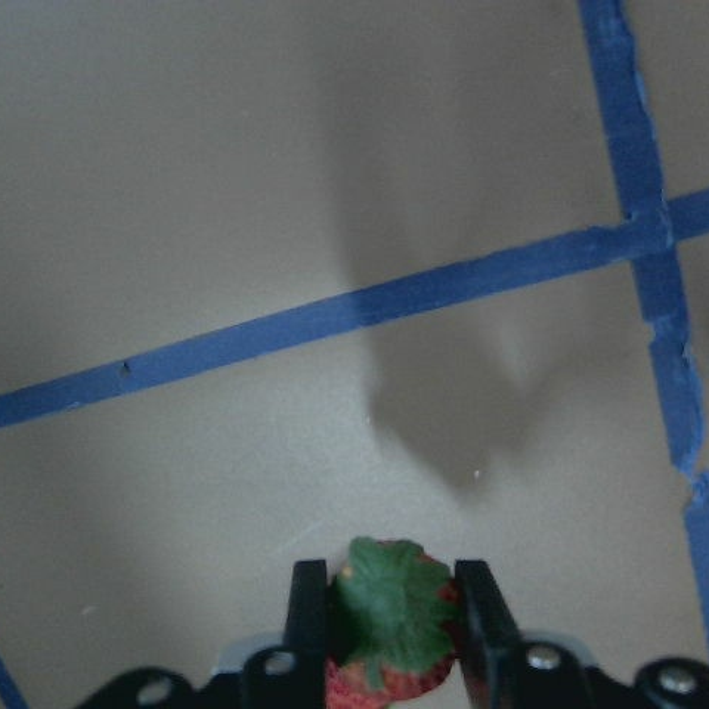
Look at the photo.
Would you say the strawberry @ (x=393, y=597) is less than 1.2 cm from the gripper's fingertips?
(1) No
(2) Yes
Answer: 1
